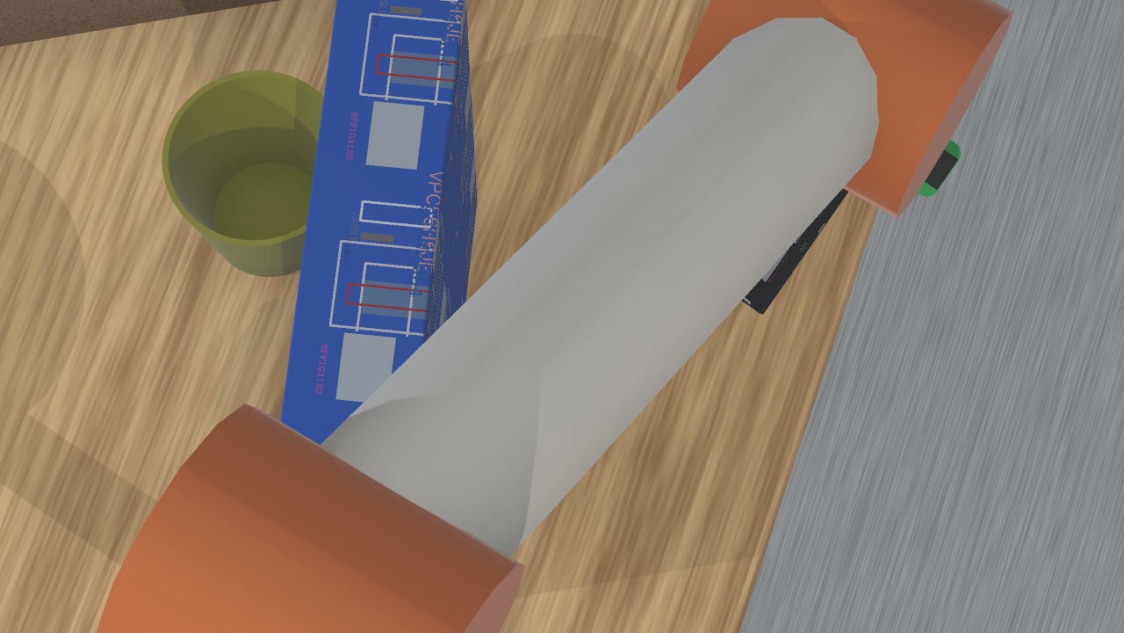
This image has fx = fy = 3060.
Question: Tell me how far it is between the cup at pixel [247, 167] and the box at pixel [383, 205].
A. 0.31 meters B. 0.22 meters C. 0.15 meters
Answer: A. 0.31 meters

Question: For this image, determine the depth of the surface at [254, 136].
A. 1.56 meters B. 0.72 meters
Answer: A. 1.56 meters

Question: How far does the camera sit from the cup at pixel [247, 167]?
A. 1.59 meters B. 2.58 meters C. 4.20 meters D. 6.83 meters
Answer: A. 1.59 meters

Question: Estimate the camera's range to the surface at [777, 49].
A. 1.52 meters B. 1.03 meters C. 2.23 meters
Answer: B. 1.03 meters

Question: Range to the surface at [215, 156]?
A. 1.56 meters B. 0.75 meters C. 0.36 meters
Answer: A. 1.56 meters

